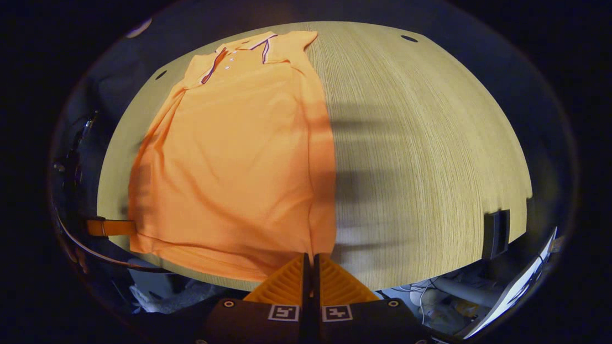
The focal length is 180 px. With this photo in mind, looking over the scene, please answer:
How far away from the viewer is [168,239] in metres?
0.160

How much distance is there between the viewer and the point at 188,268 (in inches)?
5.99

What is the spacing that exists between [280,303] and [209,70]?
420mm

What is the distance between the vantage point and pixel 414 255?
138mm

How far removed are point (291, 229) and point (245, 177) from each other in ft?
0.259

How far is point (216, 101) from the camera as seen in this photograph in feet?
0.754

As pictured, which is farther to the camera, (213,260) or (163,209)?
(163,209)

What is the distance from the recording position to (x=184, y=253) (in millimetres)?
154

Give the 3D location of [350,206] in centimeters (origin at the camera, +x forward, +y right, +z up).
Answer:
(16.4, 4.3, -3.7)

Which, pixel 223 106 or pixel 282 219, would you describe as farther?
pixel 223 106

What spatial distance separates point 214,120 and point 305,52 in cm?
22.7

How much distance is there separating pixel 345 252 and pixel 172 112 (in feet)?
1.167

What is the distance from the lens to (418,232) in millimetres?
146

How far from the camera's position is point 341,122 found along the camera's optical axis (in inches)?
7.83

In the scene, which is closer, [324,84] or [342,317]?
[342,317]

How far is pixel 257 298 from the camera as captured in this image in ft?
0.241

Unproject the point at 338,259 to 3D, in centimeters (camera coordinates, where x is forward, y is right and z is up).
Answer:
(14.7, 3.0, -9.4)
